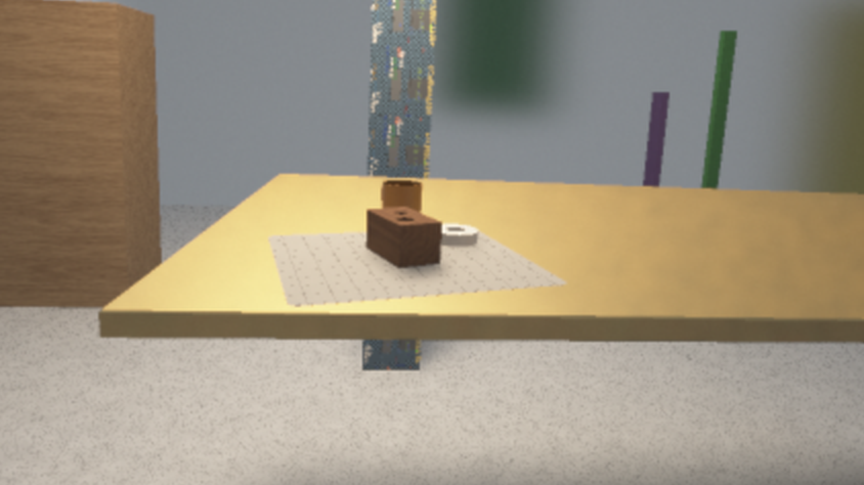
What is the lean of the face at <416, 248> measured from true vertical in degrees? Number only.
0
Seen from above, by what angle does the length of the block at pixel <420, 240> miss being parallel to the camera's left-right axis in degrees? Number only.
61
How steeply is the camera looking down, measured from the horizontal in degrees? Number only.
15
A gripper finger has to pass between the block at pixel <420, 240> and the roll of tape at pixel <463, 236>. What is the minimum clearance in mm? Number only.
49
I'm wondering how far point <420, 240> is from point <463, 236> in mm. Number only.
129
